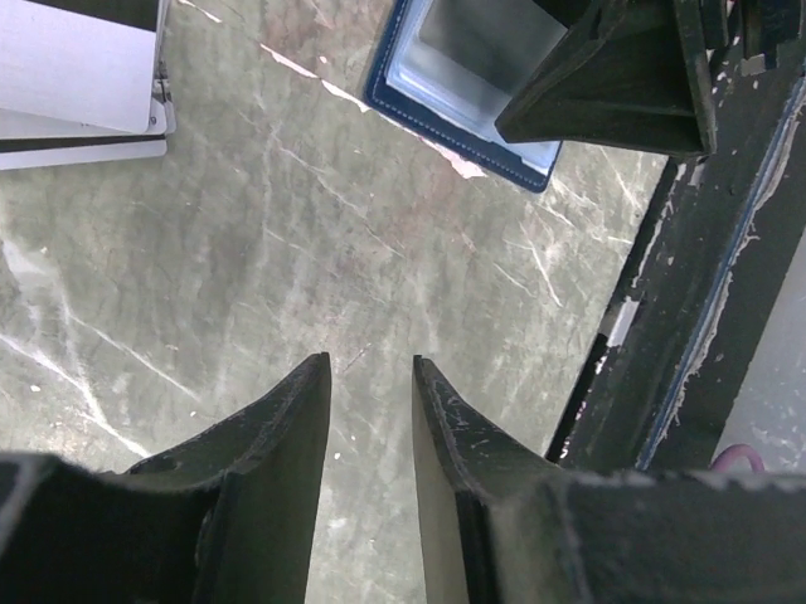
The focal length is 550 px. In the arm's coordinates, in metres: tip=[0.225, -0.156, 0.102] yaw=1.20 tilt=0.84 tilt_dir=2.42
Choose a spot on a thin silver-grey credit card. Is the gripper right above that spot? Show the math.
Thin silver-grey credit card: at (43, 57)
Spot straight below the gripper: (299, 321)
Gap right in the picture ≈ -0.089 m
Gap up in the picture ≈ 0.094 m
Picture right, in the arm's axes = (cos(yaw), sin(yaw)) = (cos(1.20), sin(1.20)) = (0.362, 0.932)
Picture up, in the arm's axes = (-sin(yaw), cos(yaw)) = (-0.932, 0.362)
Move = gap right * picture right + gap up * picture up = -0.089 * (0.362, 0.932) + 0.094 * (-0.932, 0.362) = (-0.120, -0.049) m
Goal = tip + move = (0.225, -0.156) + (-0.120, -0.049) = (0.105, -0.205) m
Distance to move = sqrt((-0.120)^2 + (-0.049)^2) = 0.130 m
Lined up (within 0.02 m)? 0.130 >= 0.02, so no
